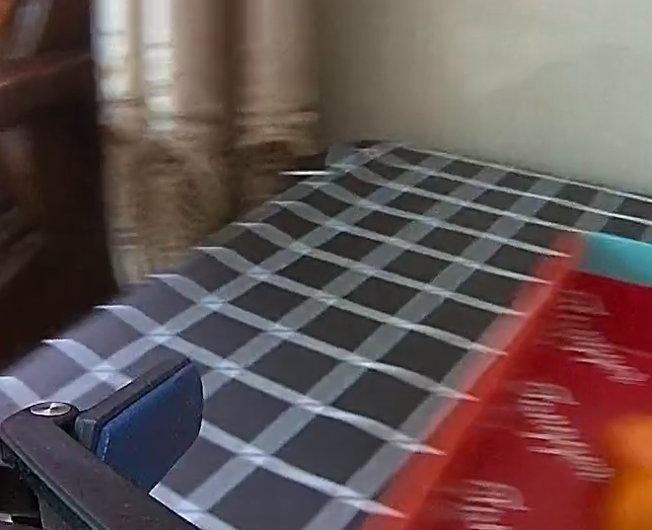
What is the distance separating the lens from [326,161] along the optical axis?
0.571 meters

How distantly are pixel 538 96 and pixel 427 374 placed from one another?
316 millimetres

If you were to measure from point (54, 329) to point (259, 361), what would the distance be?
444 millimetres

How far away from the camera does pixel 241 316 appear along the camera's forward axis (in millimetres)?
372

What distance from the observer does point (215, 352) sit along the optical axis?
0.344 m

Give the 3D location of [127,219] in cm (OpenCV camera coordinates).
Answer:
(-17.6, -3.7, 63.7)

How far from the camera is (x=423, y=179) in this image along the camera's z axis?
1.754 ft

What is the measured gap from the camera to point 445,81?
0.594m

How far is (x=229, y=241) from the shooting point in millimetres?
448

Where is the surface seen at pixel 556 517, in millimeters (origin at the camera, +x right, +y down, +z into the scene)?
(79, 91, 242)

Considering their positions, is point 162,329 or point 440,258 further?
point 440,258

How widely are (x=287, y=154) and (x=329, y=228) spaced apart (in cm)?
17.7

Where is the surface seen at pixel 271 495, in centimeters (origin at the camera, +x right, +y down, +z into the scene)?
(-2.2, 8.5, 26.3)

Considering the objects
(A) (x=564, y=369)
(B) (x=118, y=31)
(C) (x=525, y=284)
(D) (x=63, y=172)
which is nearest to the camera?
(A) (x=564, y=369)

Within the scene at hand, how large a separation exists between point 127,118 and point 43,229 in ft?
0.548

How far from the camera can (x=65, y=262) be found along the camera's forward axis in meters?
0.704

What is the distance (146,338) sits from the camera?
1.163 feet

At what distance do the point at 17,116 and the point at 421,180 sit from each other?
351 millimetres

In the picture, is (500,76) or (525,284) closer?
(525,284)

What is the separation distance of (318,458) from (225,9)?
396 millimetres

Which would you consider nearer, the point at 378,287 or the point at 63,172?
the point at 378,287

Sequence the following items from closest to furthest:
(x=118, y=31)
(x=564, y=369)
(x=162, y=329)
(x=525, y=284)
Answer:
(x=564, y=369) → (x=162, y=329) → (x=525, y=284) → (x=118, y=31)

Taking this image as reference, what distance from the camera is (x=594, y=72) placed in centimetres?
51.9
